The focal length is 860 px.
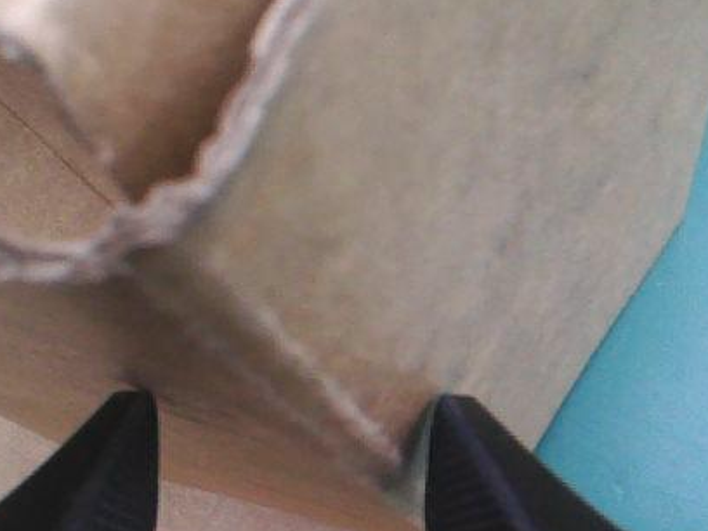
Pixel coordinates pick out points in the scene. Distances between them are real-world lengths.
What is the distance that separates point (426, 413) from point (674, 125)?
8.4 cm

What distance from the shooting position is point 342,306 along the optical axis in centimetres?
9.2

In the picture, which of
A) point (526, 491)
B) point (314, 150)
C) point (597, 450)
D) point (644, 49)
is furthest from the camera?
point (597, 450)

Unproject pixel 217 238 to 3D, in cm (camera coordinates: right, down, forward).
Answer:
(-1.1, -0.2, 6.9)

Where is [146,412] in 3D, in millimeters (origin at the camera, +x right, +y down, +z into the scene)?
(-27, 19, 110)

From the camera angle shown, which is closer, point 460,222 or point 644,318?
point 460,222

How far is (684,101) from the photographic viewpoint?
17.0 centimetres

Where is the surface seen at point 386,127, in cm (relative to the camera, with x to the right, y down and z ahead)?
(0.3, -1.3, 8.2)

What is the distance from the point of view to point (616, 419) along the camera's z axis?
8.70 inches

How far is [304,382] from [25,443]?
0.195 metres

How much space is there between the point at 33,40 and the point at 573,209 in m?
0.106

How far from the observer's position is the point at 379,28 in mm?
73

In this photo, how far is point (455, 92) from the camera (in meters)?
0.090

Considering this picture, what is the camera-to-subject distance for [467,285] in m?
0.119

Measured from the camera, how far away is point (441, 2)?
0.260ft

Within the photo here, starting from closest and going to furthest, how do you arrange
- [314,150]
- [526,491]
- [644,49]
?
[314,150], [526,491], [644,49]

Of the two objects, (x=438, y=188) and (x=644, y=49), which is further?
(x=644, y=49)

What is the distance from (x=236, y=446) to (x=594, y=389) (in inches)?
4.54

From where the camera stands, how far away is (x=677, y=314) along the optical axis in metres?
0.224

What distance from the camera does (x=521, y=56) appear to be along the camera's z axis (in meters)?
0.098

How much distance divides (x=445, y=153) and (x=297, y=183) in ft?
0.084

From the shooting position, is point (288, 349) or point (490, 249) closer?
point (288, 349)
